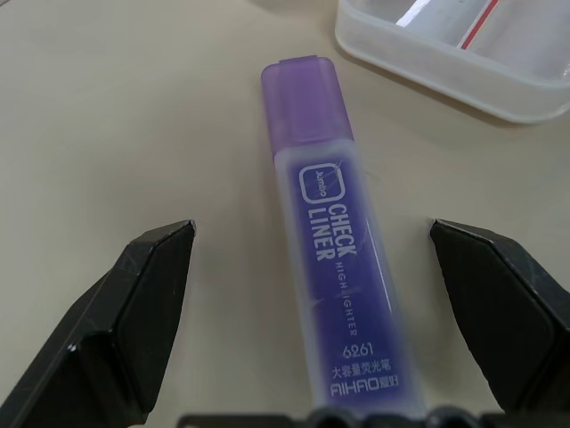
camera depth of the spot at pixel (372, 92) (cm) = 12.5
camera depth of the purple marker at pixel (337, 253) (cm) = 8.8
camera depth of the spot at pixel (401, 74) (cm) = 12.2
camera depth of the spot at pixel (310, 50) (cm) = 13.5
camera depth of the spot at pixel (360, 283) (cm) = 8.5
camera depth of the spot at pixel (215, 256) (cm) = 10.6
